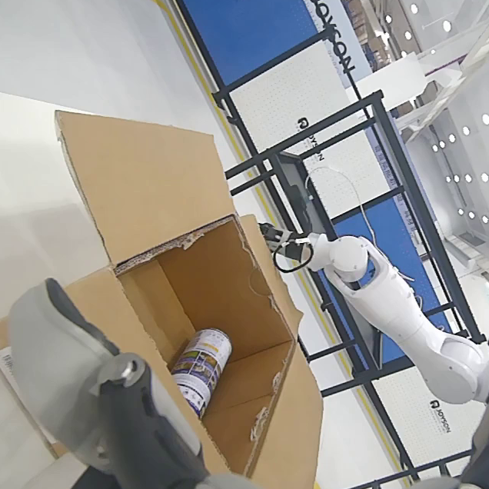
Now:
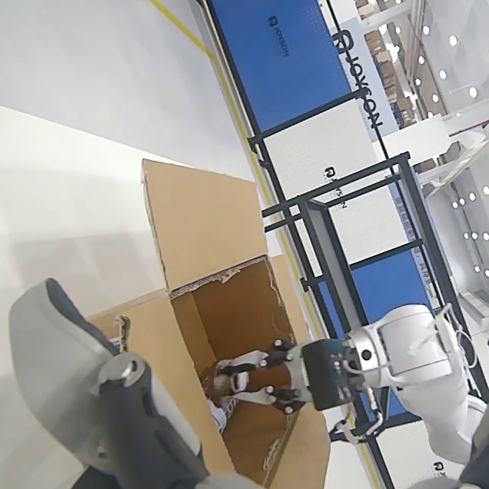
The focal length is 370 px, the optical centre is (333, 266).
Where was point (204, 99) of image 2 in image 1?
[159, 54]
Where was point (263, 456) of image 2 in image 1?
[250, 426]
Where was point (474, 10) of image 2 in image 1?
out of view
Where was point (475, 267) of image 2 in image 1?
[459, 210]
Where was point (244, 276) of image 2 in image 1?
[211, 240]
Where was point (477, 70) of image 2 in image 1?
[450, 1]
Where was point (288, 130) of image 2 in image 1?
[254, 80]
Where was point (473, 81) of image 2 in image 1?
[446, 14]
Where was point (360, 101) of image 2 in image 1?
[328, 44]
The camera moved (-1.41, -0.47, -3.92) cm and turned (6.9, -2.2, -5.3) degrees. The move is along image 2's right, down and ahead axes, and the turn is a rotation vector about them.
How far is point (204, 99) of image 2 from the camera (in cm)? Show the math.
Same point in image 1: (159, 54)
Lens distortion: too large to triangulate
Depth ≈ 270.4 cm
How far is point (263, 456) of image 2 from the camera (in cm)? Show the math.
Same point in image 1: (250, 426)
Lens distortion: small
Corrected for the turn = (250, 426) rotated by (-6.9, 2.2, 5.3) degrees = (243, 472)
Shift in x = 243 - 263 = -20 px
Pixels from centre = 243 - 333 = -90 px
Depth = (focal length × move right - pixels from centre × move ahead) / shift = (370 × (-1.41) - (-90) × (-3.92)) / (-20) = (-521.7 - 352.8) / (-20) = -874.5 / (-20) = 43.7 cm
